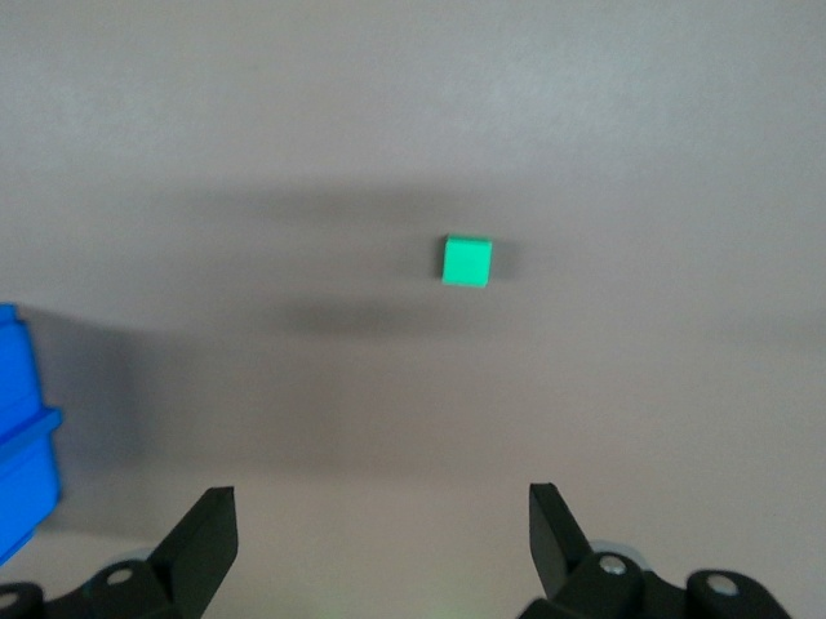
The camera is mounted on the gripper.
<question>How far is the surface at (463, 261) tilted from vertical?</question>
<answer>83°</answer>
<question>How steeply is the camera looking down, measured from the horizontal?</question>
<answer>70°</answer>
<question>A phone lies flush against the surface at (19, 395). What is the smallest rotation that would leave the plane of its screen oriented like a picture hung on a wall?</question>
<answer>5°</answer>
